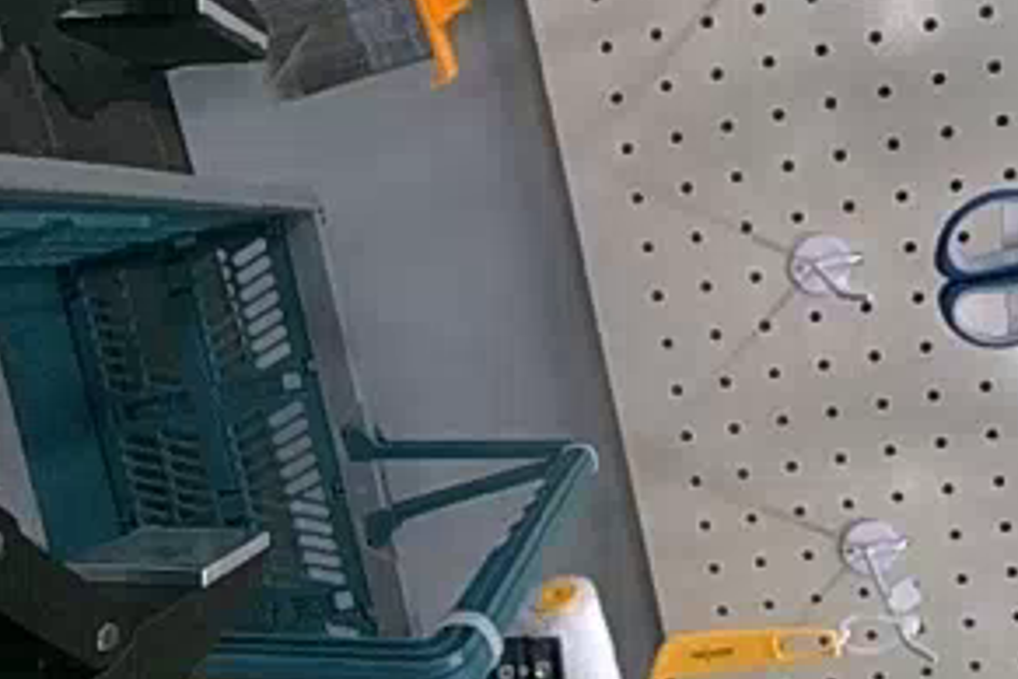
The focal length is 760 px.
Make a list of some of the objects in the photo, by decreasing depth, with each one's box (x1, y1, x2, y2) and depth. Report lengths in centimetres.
metal pegboard hook: [840, 518, 941, 665], 45.6 cm
metal pegboard hook: [787, 234, 871, 304], 43.4 cm

